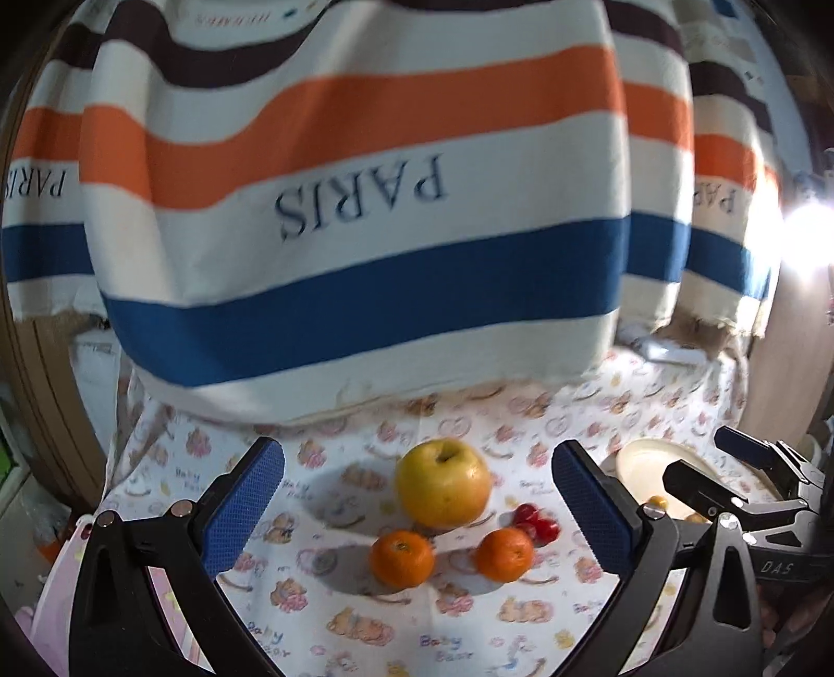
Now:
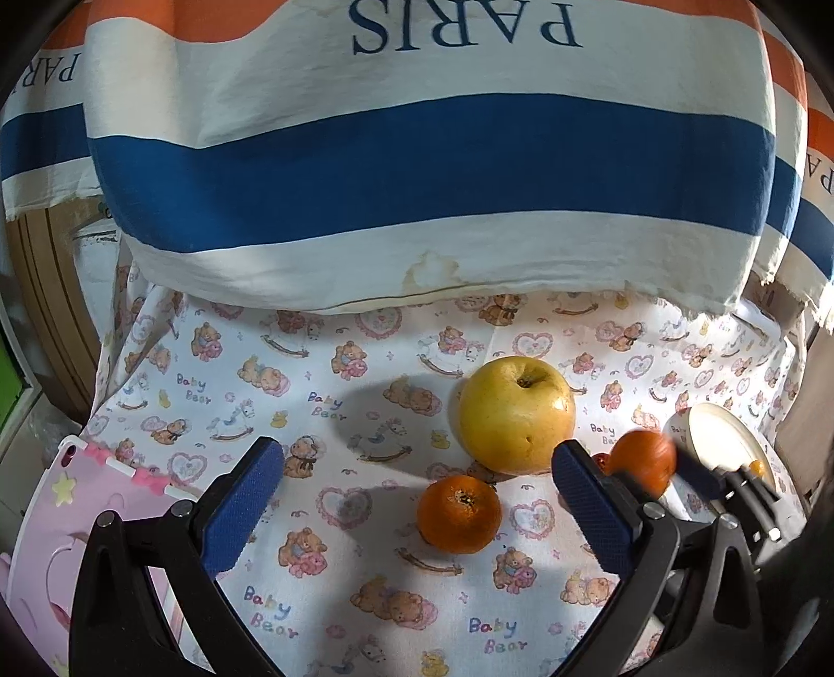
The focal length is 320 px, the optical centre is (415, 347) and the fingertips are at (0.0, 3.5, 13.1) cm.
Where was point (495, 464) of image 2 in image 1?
[430, 522]
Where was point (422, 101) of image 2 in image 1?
[334, 270]
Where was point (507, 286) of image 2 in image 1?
[410, 394]
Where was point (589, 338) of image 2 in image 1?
[503, 414]
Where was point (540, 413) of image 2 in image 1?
[454, 481]
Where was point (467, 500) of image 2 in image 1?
[402, 547]
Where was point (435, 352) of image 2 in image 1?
[376, 442]
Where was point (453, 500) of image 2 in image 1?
[392, 547]
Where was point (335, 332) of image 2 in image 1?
[298, 433]
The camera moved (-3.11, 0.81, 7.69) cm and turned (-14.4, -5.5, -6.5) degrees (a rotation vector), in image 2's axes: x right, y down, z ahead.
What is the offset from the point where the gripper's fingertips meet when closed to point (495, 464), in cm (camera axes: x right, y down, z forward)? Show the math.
Same point in image 1: (430, 522)
Lens distortion: too large to triangulate
Estimated depth ≈ 20.0 cm
Right of the camera ≈ 5.4 cm
Down from the camera ≈ 7.8 cm
From the fingertips = (right, down, depth) − fingertips = (5.4, 7.8, 20.0) − (0.0, 3.5, 13.1) = (5.4, 4.3, 6.9) cm
If I closed now, would that point be between the fingertips? no
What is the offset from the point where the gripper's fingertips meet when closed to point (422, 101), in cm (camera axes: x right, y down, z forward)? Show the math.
Same point in image 1: (334, 270)
Lens distortion: too large to triangulate
Estimated depth ≈ 12.2 cm
Right of the camera ≈ 0.4 cm
Down from the camera ≈ -11.9 cm
From the fingertips = (right, down, depth) − fingertips = (0.4, -11.9, 12.2) − (0.0, 3.5, 13.1) = (0.4, -15.4, -0.9) cm
If I closed now, would that point be between the fingertips? no
